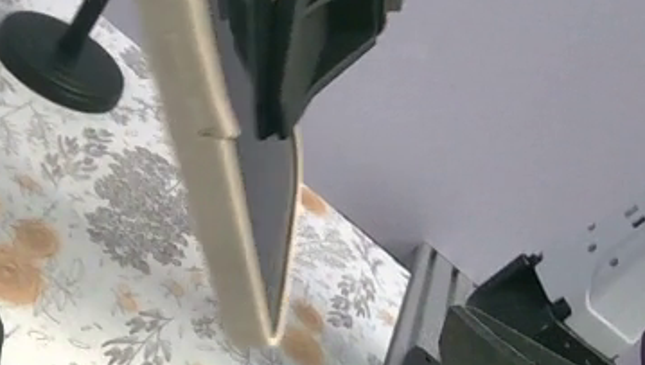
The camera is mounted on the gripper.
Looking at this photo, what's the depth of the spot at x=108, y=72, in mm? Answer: 637mm.
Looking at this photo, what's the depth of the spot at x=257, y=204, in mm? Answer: 185mm.
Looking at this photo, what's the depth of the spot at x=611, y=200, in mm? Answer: 802mm.
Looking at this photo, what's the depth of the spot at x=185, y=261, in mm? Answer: 536mm.
